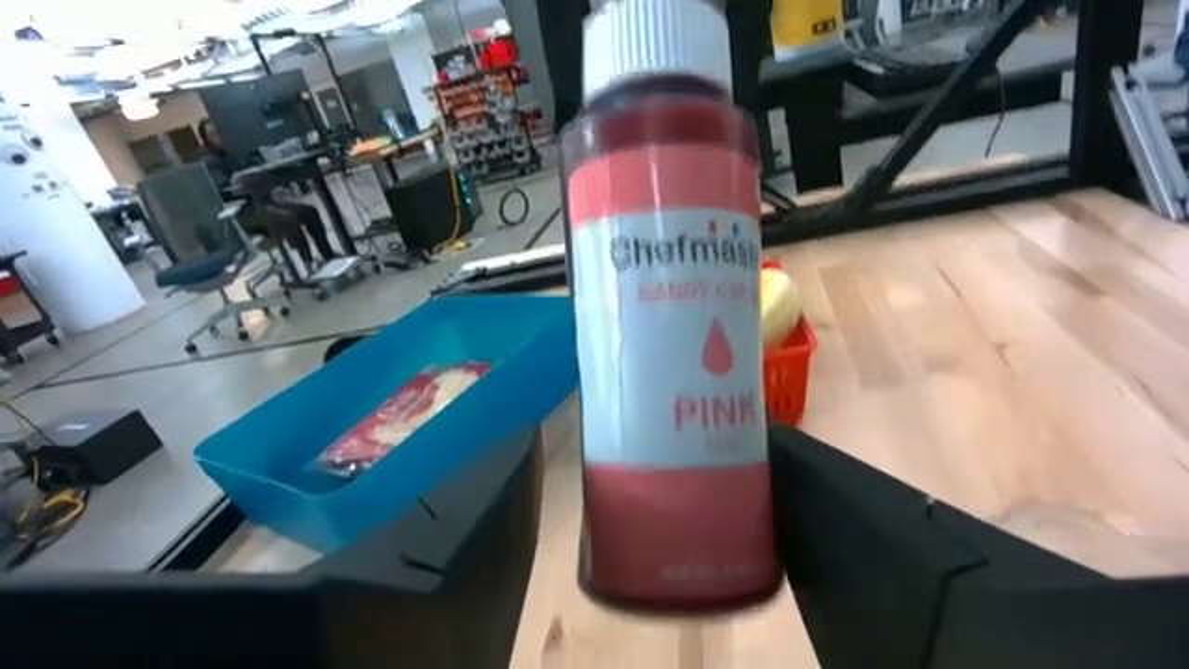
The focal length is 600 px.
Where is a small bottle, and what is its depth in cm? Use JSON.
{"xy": [658, 140], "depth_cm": 8.6}
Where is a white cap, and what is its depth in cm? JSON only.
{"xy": [645, 36], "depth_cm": 8.7}
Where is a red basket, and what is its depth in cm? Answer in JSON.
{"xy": [786, 359], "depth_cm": 36.0}
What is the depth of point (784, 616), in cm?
26.6
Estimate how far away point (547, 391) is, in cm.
47.0
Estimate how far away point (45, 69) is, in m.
4.543
